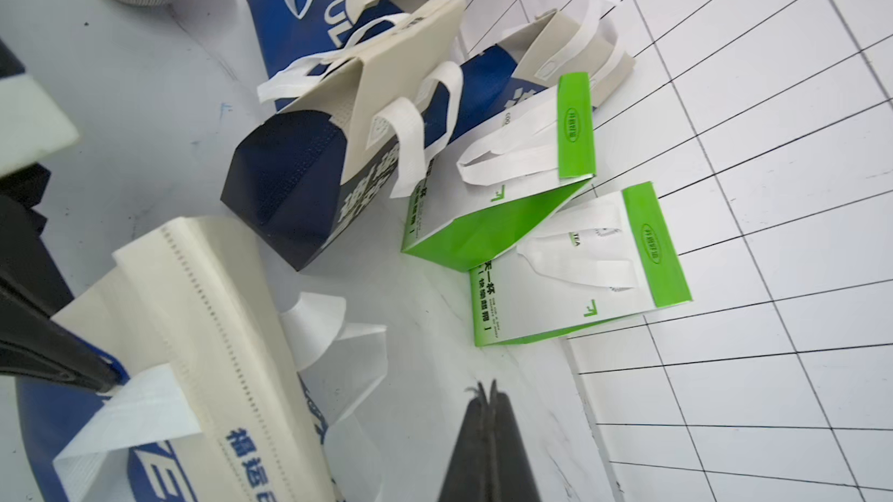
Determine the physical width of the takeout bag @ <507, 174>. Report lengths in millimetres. 132 millimetres or so.
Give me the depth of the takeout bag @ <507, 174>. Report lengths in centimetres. Looks like 34.4 centimetres.
